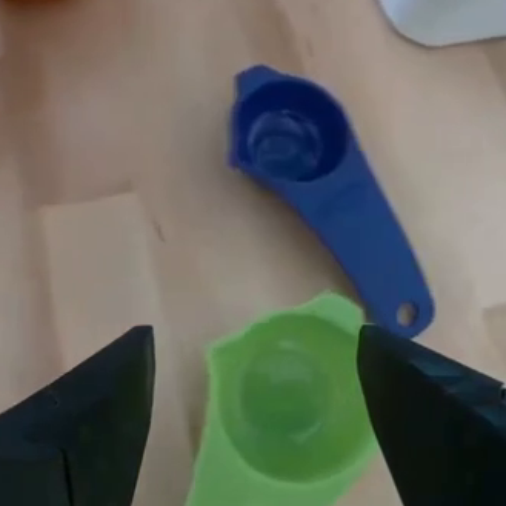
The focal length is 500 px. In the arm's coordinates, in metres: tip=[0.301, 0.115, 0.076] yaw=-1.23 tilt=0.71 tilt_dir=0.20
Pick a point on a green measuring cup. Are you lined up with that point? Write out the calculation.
Green measuring cup: pixel (286, 448)
Going straight down, the gripper lands at: (225, 376)
Gap right in the image ≈ 0.025 m
Gap up in the image ≈ -0.024 m
Image right, in the arm's axes = (cos(yaw), sin(yaw)) = (cos(-1.23), sin(-1.23)) = (0.334, -0.942)
Image up, in the arm's axes = (-sin(yaw), cos(yaw)) = (0.942, 0.334)
Move = gap right * image right + gap up * image up = 0.025 * (0.334, -0.942) + (-0.024) * (0.942, 0.334) = (-0.014, -0.032) m
Goal = tip + move = (0.301, 0.115) + (-0.014, -0.032) = (0.287, 0.083) m
Length of the move = sqrt((-0.014)^2 + (-0.032)^2) = 0.035 m
Lined up (within 0.02 m)? 0.035 >= 0.02, so no
